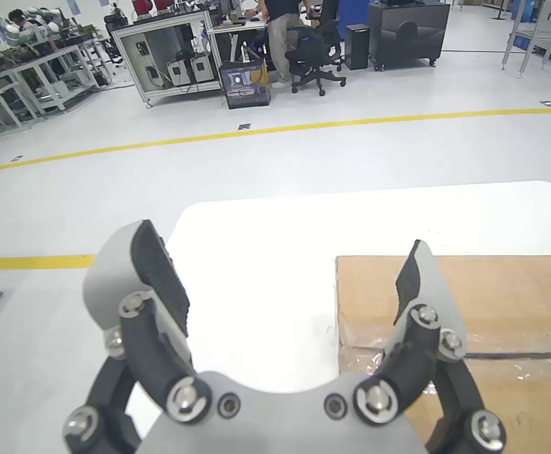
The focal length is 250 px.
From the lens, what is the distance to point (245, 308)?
47.5 centimetres

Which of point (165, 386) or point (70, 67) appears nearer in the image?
point (165, 386)

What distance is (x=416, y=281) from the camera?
0.10 metres

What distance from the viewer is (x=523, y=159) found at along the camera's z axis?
1568mm

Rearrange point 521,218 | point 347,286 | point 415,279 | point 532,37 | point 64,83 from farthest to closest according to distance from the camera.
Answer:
point 64,83 → point 532,37 → point 521,218 → point 347,286 → point 415,279

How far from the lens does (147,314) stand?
7.9 centimetres

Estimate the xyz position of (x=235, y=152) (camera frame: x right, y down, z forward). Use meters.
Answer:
(-0.340, -0.630, 2.135)

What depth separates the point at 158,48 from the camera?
9.803 ft

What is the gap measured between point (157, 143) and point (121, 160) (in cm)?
37.2

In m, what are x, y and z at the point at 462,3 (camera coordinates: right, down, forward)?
(4.172, -5.012, 5.023)

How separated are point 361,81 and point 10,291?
366.4 centimetres

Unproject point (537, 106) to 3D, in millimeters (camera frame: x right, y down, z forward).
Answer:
(2396, -1107, 2038)

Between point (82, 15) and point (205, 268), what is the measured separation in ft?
21.65

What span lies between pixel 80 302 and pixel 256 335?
130.0 cm

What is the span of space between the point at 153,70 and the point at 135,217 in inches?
92.98

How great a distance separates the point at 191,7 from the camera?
2769 millimetres

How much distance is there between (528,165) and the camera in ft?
5.01

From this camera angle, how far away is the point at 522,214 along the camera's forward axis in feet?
1.71

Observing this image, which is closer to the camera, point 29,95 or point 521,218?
point 521,218

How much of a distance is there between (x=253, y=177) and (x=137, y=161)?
119.7 cm

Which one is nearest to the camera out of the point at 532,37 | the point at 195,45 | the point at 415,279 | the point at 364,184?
the point at 415,279

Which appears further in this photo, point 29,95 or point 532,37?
point 29,95

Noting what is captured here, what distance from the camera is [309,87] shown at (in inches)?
117.11
